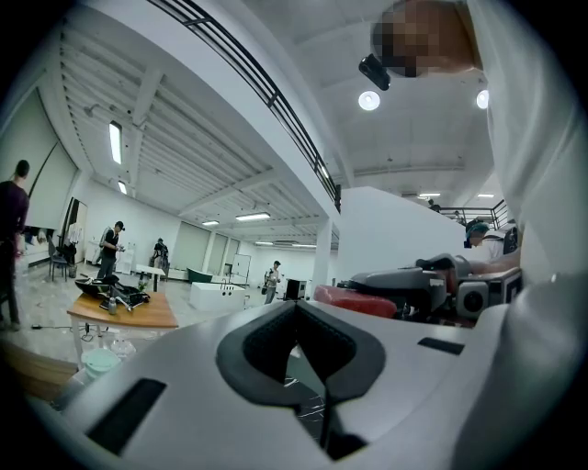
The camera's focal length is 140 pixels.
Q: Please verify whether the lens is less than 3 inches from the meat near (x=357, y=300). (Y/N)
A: N
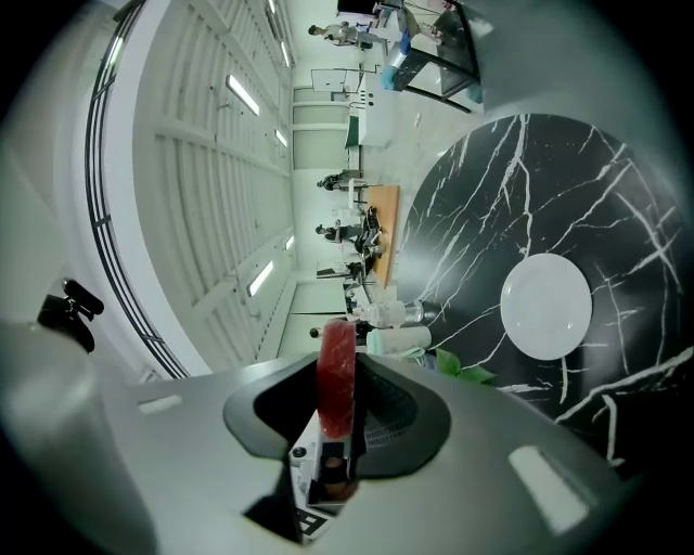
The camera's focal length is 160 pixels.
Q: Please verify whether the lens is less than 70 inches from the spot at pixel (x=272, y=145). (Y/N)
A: N
